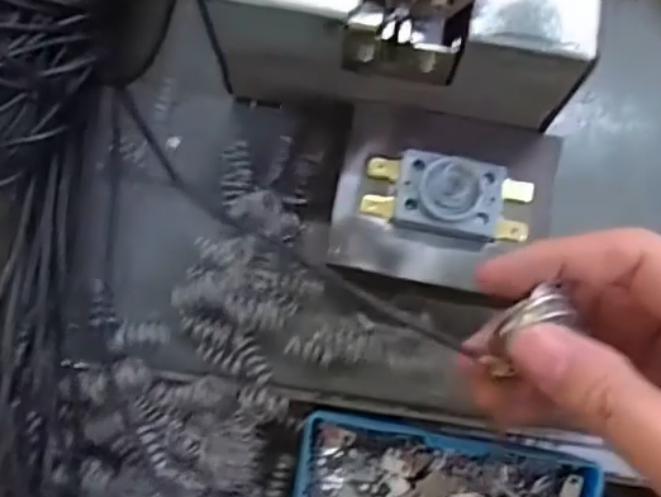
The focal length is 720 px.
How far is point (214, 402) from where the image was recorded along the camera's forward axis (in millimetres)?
278

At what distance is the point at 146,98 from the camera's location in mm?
293

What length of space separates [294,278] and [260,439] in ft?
0.21

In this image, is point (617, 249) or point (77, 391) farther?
point (77, 391)

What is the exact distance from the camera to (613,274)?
197 millimetres

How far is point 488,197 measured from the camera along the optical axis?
0.26 meters

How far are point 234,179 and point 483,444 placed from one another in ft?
0.48

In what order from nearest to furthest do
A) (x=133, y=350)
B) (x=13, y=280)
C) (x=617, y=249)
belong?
(x=617, y=249)
(x=13, y=280)
(x=133, y=350)

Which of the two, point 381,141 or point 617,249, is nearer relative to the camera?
point 617,249

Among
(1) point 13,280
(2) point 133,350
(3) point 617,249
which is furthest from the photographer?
(2) point 133,350

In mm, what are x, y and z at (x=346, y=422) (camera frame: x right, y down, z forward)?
(6, 69, 287)

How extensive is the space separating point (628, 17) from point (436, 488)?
21.8 cm

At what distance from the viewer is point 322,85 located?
26.9 centimetres

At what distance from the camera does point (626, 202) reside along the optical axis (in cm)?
29.5

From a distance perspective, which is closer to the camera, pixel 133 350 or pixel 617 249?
pixel 617 249

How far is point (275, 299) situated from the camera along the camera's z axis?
0.894 feet

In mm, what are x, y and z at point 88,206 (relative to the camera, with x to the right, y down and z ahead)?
(-92, -16, 274)

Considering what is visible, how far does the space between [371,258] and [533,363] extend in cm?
8.4

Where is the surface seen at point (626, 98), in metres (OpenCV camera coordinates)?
(0.126, -0.064, 0.306)

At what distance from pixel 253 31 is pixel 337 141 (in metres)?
0.06

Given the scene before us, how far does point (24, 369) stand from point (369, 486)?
0.460 ft

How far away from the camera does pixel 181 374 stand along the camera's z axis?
0.28 metres

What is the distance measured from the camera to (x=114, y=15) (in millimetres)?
278
